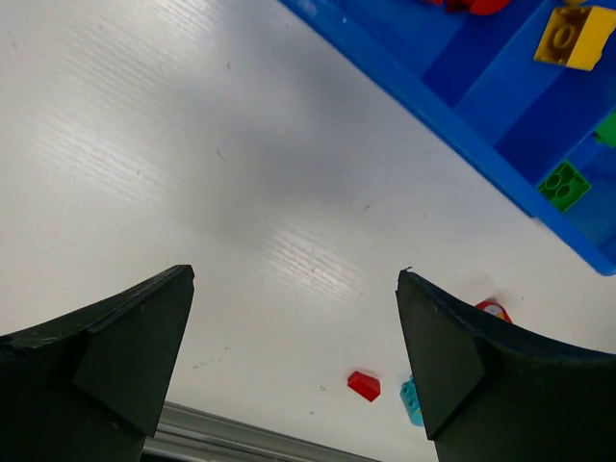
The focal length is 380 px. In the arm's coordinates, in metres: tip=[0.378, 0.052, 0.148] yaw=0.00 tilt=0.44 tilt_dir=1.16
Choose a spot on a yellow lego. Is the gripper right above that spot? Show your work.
Yellow lego: pixel (576, 33)
Spot straight below the gripper: (265, 170)
Offset right in the picture ≈ 0.185 m
Offset up in the picture ≈ 0.088 m
Picture right, in the arm's axes = (cos(yaw), sin(yaw)) = (cos(0.00), sin(0.00)) = (1.000, 0.000)
Picture up, in the arm's axes = (-sin(yaw), cos(yaw)) = (0.000, 1.000)
Move = offset right × picture right + offset up × picture up = 0.185 × (1.000, 0.000) + 0.088 × (0.000, 1.000) = (0.185, 0.088) m
Target = tip + move = (0.378, 0.052) + (0.185, 0.088) = (0.563, 0.140) m
Length of the move = √(0.185² + 0.088²) = 0.205 m
Lined up (within 0.02 m)? 0.205 ≥ 0.02, so no
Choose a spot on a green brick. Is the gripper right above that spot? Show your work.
Green brick: pixel (563, 188)
Spot straight below the gripper: (265, 170)
Offset right in the picture ≈ 0.224 m
Offset up in the picture ≈ -0.016 m
Picture right, in the arm's axes = (cos(yaw), sin(yaw)) = (cos(0.00), sin(0.00)) = (1.000, 0.000)
Picture up, in the arm's axes = (-sin(yaw), cos(yaw)) = (0.000, 1.000)
Move = offset right × picture right + offset up × picture up = 0.224 × (1.000, 0.000) + (-0.016) × (0.000, 1.000) = (0.224, -0.016) m
Target = tip + move = (0.378, 0.052) + (0.224, -0.016) = (0.602, 0.036) m
Length of the move = √(0.224² + (-0.016)²) = 0.225 m
Lined up (within 0.02 m)? 0.225 ≥ 0.02, so no
